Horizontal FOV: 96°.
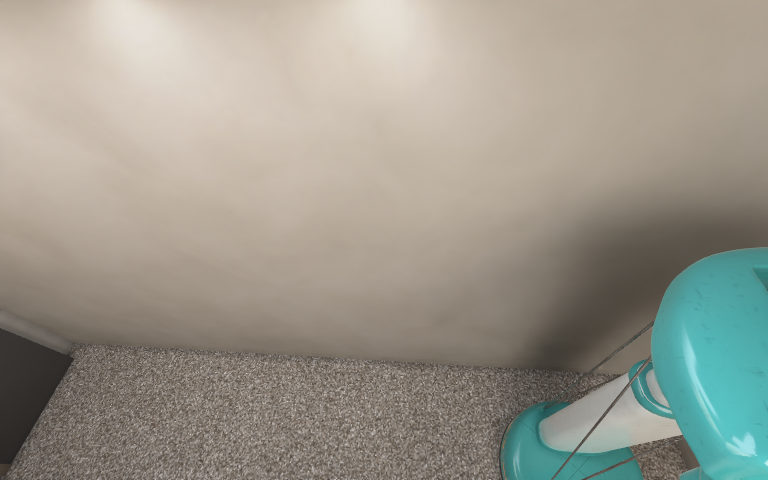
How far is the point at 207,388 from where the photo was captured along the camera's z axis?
1.873m

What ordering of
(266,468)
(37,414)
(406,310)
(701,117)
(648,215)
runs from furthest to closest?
(37,414)
(266,468)
(406,310)
(648,215)
(701,117)

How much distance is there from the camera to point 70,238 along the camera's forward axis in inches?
44.14

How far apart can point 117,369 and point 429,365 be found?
5.778 feet

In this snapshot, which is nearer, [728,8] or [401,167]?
[728,8]

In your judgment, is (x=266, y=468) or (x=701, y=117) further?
(x=266, y=468)

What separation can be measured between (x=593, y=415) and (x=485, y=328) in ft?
1.595

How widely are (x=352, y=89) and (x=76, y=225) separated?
1006 millimetres

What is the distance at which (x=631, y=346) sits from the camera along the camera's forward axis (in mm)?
1487

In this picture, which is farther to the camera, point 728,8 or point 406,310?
point 406,310

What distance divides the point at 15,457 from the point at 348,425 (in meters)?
1.670

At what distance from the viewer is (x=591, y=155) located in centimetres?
70.8

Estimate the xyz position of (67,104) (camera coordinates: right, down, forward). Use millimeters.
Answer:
(-643, -275, 704)

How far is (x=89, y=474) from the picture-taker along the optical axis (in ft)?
5.468

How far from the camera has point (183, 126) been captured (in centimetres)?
72.6

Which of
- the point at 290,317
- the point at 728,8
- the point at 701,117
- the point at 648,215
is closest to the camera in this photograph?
the point at 728,8

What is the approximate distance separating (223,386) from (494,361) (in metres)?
1.449

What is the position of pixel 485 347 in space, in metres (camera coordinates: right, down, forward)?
(0.477, 0.505, 1.627)

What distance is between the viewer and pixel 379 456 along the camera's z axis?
5.385 feet

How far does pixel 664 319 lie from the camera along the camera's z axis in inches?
21.74

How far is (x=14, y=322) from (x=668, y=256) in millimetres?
2809

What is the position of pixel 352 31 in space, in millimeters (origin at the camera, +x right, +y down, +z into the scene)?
(-50, -332, 551)

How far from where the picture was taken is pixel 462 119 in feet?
2.177
